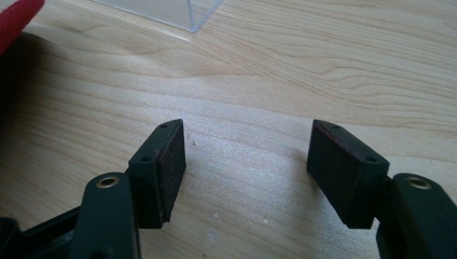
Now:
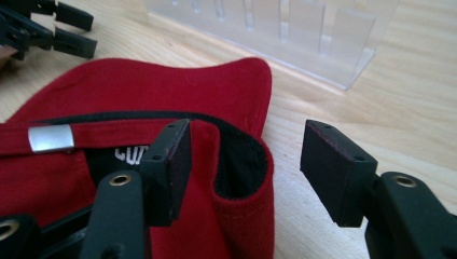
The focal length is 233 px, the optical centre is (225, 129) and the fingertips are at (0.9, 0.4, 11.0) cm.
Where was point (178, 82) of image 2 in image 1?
out of view
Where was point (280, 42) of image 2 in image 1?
out of view
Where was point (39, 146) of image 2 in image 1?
out of view
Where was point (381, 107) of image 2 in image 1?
[235, 50]
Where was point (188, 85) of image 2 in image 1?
out of view
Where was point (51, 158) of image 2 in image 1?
out of view
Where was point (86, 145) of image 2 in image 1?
out of view
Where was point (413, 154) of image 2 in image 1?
[270, 107]
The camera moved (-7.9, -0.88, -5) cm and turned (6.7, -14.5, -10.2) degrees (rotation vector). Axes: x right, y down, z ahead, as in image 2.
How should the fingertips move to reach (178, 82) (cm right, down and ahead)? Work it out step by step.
Same point in image 1: out of view, so can't triangulate
Depth by eye: about 22.1 cm
Right of the camera = (x - centre x) * depth / focal length = (178 - 225) * 22.1 / 233 = -4.5 cm
Down from the camera = (y - centre y) * depth / focal length = (82 - 129) * 22.1 / 233 = -4.5 cm
From the fingertips = (right, down, depth) - fingertips = (-4.5, -4.5, 22.1) - (0.9, 0.4, 11.0) = (-5.4, -4.9, 11.1) cm
Between the fingers? no
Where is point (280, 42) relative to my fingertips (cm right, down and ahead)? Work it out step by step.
Same point in image 1: out of view, so can't triangulate
Depth by eye: about 21.6 cm
Right of the camera = (x - centre x) * depth / focal length = (280 - 225) * 21.6 / 233 = 5.1 cm
Down from the camera = (y - centre y) * depth / focal length = (42 - 129) * 21.6 / 233 = -8.1 cm
From the fingertips = (right, down, depth) - fingertips = (5.1, -8.1, 21.6) - (0.9, 0.4, 11.0) = (4.2, -8.5, 10.6) cm
Between the fingers? no
